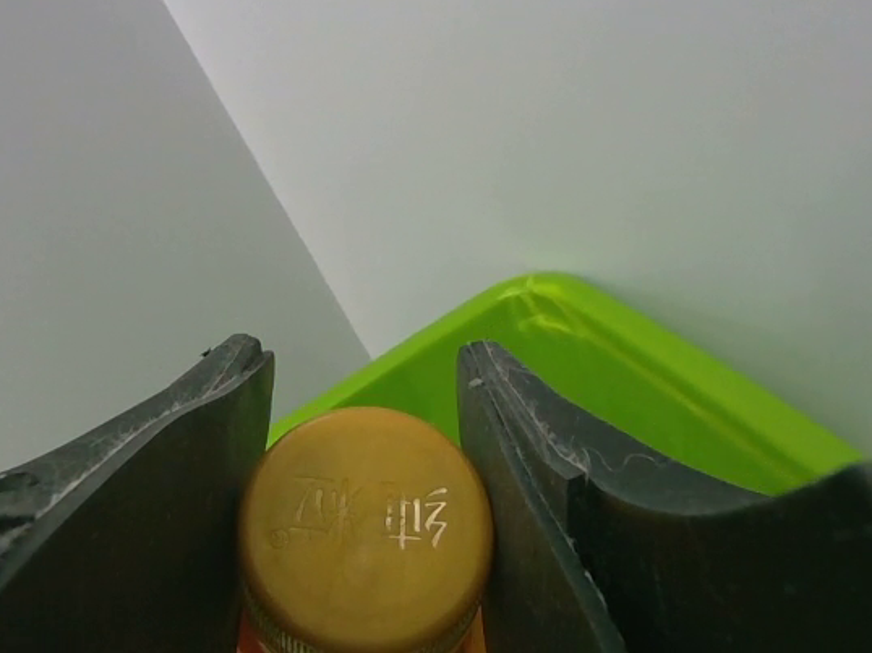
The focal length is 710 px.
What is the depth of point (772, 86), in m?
0.256
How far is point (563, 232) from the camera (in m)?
0.379
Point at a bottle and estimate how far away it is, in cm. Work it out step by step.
Pixel: (365, 517)
Opposite edges: (239, 531), (491, 531)
Size in pixels = 491 - 239 = 252 px
True size: about 3.2 cm
Depth = focal length * true size / size in pixels = 710 * 3.2 / 252 = 9.0 cm
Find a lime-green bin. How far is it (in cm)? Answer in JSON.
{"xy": [603, 355], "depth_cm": 37.3}
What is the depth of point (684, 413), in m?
0.323
